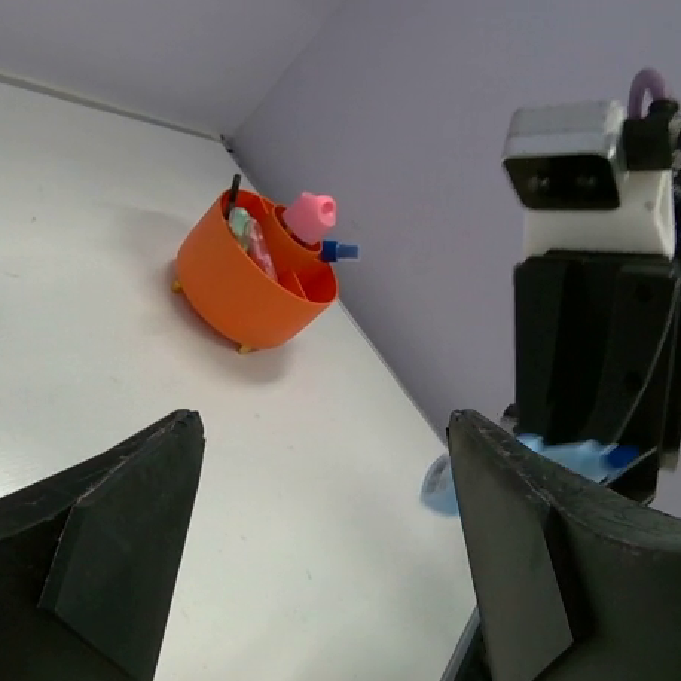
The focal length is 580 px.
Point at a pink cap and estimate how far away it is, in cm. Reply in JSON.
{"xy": [310, 216], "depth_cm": 52.8}
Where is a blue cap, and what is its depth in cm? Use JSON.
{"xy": [336, 252], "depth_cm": 60.0}
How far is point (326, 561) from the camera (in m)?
0.48
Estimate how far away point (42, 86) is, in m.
0.62
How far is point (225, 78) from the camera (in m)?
0.81
